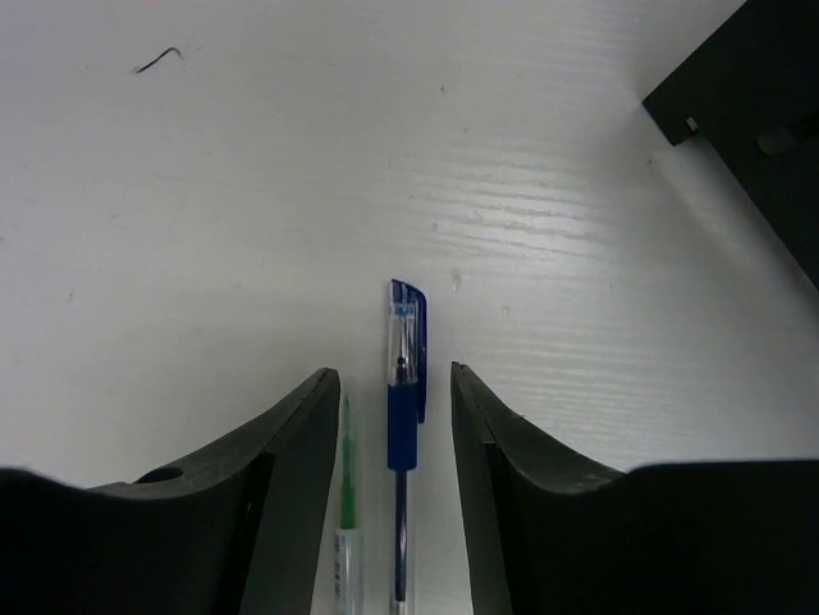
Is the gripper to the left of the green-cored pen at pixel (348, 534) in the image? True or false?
false

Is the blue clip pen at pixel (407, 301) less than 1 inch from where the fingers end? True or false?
false

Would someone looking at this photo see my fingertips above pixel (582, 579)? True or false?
True.

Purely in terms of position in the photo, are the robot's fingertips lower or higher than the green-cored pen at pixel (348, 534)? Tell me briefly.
In the photo, the robot's fingertips appear higher than the green-cored pen at pixel (348, 534).

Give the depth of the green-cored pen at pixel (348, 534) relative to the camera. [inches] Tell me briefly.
The green-cored pen at pixel (348, 534) sits 7.2 inches from the camera.

